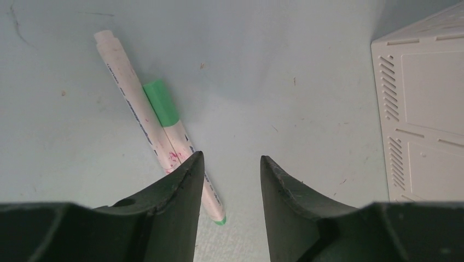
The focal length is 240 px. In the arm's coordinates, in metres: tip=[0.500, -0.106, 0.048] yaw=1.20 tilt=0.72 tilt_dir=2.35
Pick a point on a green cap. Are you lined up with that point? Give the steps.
Green cap: pixel (155, 89)
Where the gripper would land if lowered straight down: (216, 145)
Gap right in the picture ≈ -0.041 m
Gap up in the picture ≈ 0.043 m
Picture right, in the arm's axes = (cos(yaw), sin(yaw)) = (cos(1.20), sin(1.20)) = (0.362, 0.932)
Picture up, in the arm's axes = (-sin(yaw), cos(yaw)) = (-0.932, 0.362)
Move = gap right * picture right + gap up * picture up = -0.041 * (0.362, 0.932) + 0.043 * (-0.932, 0.362) = (-0.055, -0.023) m
Target = tip + move = (0.500, -0.106) + (-0.055, -0.023) = (0.445, -0.129) m
Length of the move = sqrt((-0.055)^2 + (-0.023)^2) = 0.060 m
Lined up (within 0.02 m)? 0.060 >= 0.02, so no
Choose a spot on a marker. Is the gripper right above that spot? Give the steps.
Marker: pixel (111, 52)
Where the gripper would land if lowered straight down: (216, 145)
Gap right in the picture ≈ -0.064 m
Gap up in the picture ≈ 0.065 m
Picture right, in the arm's axes = (cos(yaw), sin(yaw)) = (cos(1.20), sin(1.20)) = (0.362, 0.932)
Picture up, in the arm's axes = (-sin(yaw), cos(yaw)) = (-0.932, 0.362)
Move = gap right * picture right + gap up * picture up = -0.064 * (0.362, 0.932) + 0.065 * (-0.932, 0.362) = (-0.084, -0.036) m
Target = tip + move = (0.500, -0.106) + (-0.084, -0.036) = (0.416, -0.142) m
Length of the move = sqrt((-0.084)^2 + (-0.036)^2) = 0.091 m
Lined up (within 0.02 m)? 0.091 >= 0.02, so no
